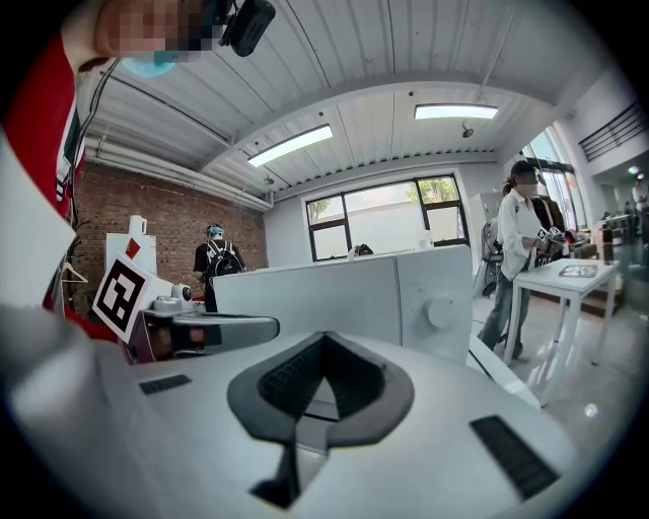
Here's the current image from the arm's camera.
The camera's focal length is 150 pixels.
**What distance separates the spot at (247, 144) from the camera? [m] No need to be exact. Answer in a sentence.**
The spot at (247, 144) appears at a camera distance of 1.8 meters.

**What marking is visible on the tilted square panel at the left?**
The panel bears a black and white marker pattern made of square blocks.

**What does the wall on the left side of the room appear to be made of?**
The wall on the left appears to be made of brick.

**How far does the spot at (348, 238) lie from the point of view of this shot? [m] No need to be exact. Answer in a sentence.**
The spot at (348, 238) appears at a camera distance of 3.4 meters.

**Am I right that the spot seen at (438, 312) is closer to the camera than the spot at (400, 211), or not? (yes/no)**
Yes

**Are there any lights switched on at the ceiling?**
Yes, two rectangular ceiling lights are switched on.

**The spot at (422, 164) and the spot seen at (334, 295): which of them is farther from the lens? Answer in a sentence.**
In this photo, of the spot at (422, 164) and the spot seen at (334, 295), the more distant one is the spot at (422, 164).

